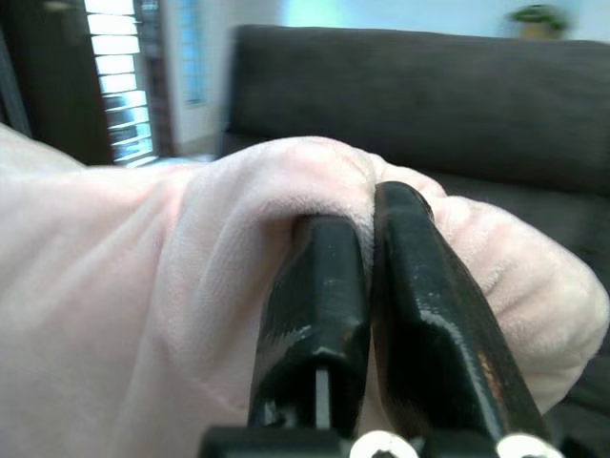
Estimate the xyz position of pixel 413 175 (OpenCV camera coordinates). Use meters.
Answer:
(0.033, -0.014, 0.118)

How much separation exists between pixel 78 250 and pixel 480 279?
11.6cm

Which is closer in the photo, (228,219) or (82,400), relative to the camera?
(228,219)

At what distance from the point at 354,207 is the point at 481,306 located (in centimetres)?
2.8

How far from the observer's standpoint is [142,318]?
4.17 inches

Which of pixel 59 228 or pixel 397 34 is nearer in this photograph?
pixel 59 228

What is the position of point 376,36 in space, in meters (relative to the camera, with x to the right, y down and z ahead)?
(0.125, -0.330, 0.697)

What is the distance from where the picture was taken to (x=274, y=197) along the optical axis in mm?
74

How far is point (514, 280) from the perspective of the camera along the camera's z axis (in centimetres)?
8.7

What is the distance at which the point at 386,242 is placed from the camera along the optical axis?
6.8cm

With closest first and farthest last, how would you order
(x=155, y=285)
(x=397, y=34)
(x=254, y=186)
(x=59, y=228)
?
(x=254, y=186)
(x=155, y=285)
(x=59, y=228)
(x=397, y=34)

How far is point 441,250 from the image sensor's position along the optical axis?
0.065 metres

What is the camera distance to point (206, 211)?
95 millimetres

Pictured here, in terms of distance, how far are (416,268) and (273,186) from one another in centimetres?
3.2

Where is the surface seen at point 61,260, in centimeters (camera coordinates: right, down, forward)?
(-7.7, 1.3, 12.0)

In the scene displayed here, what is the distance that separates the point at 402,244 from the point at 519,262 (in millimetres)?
41

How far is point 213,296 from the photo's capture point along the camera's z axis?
8.3 centimetres

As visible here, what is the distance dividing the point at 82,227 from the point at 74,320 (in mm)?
29

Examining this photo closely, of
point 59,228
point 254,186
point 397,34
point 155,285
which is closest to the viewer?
point 254,186

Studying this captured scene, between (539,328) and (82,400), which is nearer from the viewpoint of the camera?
(539,328)

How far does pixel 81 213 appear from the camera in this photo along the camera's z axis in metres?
0.126

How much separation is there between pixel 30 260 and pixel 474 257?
0.430 feet

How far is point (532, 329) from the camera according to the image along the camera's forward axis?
0.285 feet
